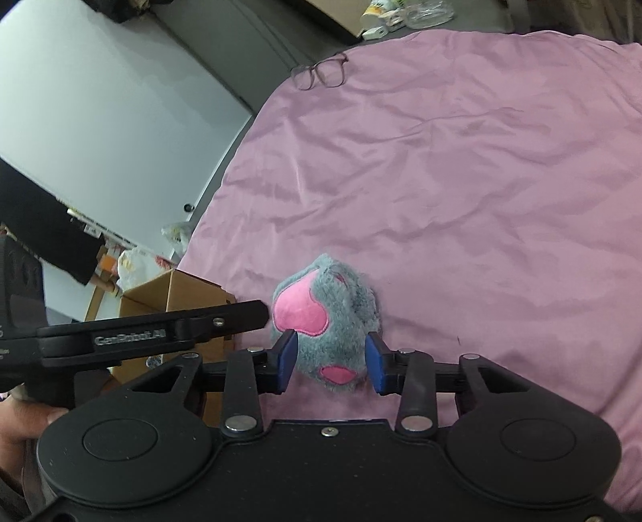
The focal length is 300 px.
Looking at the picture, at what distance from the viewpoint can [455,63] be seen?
30.0 centimetres

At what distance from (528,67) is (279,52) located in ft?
3.689

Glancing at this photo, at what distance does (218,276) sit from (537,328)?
0.368m

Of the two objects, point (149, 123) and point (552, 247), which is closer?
point (552, 247)

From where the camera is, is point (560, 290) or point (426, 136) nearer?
point (560, 290)

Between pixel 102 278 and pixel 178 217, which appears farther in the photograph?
pixel 102 278

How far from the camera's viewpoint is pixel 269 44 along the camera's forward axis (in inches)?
39.14

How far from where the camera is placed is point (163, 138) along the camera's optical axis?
3.846ft

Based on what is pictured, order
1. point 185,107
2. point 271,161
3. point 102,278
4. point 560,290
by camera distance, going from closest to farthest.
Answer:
1. point 560,290
2. point 271,161
3. point 185,107
4. point 102,278

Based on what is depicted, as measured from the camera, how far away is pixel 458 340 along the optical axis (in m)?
0.194

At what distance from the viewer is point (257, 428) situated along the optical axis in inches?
2.15

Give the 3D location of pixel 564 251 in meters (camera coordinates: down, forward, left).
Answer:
(-0.009, 0.169, -0.171)

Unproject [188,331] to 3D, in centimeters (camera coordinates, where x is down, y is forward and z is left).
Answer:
(3.2, 12.9, 6.7)

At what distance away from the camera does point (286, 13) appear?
50.0cm

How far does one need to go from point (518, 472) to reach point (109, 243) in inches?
77.90

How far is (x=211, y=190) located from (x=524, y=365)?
150.1 centimetres

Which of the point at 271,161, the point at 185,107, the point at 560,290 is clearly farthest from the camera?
the point at 185,107

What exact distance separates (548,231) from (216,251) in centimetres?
40.0

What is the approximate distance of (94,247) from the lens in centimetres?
140.6

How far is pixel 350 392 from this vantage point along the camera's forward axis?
22.6 centimetres

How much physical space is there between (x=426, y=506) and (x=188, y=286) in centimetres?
30.3

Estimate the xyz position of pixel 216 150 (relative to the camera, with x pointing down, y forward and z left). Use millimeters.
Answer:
(-593, 1409, 590)

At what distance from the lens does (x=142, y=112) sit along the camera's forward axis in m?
1.045
